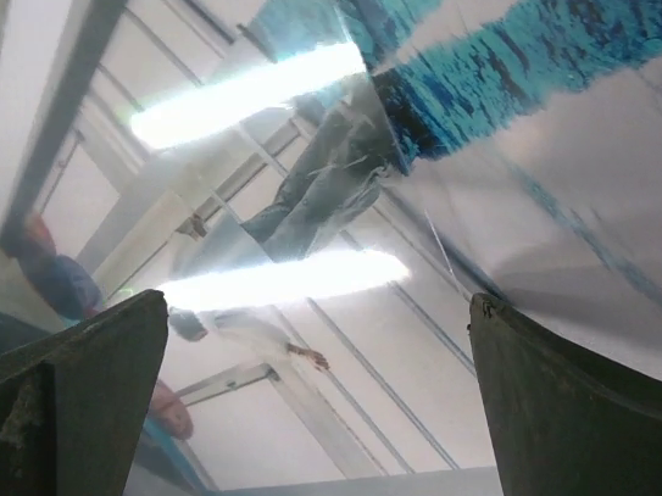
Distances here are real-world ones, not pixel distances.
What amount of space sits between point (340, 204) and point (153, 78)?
0.084 m

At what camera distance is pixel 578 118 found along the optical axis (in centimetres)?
11.8

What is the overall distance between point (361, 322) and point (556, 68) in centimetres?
11.0

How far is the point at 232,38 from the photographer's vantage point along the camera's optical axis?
0.160 meters

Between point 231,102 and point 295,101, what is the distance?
1.06 inches

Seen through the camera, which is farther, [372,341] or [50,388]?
[372,341]

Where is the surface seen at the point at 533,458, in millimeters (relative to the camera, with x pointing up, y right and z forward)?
(-39, 38, 99)

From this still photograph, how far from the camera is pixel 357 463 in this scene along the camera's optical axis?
24.2 cm

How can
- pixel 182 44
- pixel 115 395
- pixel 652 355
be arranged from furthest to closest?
1. pixel 182 44
2. pixel 652 355
3. pixel 115 395

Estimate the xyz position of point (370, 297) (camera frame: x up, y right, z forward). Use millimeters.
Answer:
(-17, 14, 185)

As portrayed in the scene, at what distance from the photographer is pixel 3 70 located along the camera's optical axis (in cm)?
24.7

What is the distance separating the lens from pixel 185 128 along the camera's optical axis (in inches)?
7.61

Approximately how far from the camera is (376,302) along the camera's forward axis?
0.606 ft

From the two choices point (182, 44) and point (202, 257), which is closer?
point (182, 44)

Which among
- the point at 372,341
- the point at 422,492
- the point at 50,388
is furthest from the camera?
the point at 422,492

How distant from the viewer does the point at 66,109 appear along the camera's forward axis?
23.1 centimetres

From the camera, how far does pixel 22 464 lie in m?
0.082

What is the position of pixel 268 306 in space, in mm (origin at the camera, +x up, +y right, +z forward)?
(-24, -26, 221)

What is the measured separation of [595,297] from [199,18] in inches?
5.58

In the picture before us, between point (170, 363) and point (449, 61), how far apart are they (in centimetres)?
24.0

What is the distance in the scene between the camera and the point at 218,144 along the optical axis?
188 millimetres

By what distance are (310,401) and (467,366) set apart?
0.292ft

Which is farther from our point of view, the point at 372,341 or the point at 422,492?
the point at 422,492
